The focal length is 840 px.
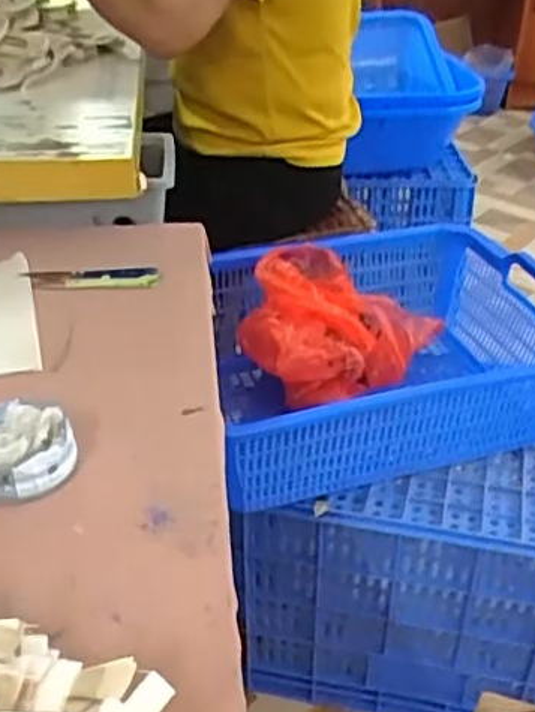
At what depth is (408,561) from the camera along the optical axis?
3.295 ft

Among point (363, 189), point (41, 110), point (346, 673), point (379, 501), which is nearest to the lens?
point (41, 110)

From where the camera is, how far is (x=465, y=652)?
42.08 inches

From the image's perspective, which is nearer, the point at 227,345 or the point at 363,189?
the point at 227,345

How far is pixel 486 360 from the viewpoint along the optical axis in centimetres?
120.7

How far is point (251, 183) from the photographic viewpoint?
120.9 centimetres

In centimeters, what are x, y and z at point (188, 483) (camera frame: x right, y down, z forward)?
(-5.2, 8.4, 55.1)

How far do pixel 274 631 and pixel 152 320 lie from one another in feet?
1.945

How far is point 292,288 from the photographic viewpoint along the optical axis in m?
1.112

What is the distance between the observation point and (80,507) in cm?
53.0

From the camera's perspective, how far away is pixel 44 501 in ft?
1.749

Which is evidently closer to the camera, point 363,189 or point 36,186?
point 36,186

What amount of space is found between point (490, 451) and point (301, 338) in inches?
11.19

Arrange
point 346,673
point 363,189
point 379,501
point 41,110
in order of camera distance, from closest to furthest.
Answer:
point 41,110, point 379,501, point 346,673, point 363,189

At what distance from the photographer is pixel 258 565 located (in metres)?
1.084

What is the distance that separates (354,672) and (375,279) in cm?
56.6

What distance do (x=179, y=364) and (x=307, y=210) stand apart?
0.688 meters

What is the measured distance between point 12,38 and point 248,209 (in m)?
0.386

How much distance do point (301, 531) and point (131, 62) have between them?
607mm

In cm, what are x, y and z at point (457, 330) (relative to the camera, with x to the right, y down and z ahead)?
(28.6, -3.8, 125.0)

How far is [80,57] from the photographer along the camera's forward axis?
3.356ft

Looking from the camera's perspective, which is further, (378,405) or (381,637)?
(381,637)

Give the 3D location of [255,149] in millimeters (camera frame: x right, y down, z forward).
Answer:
(-15, -281, 1188)
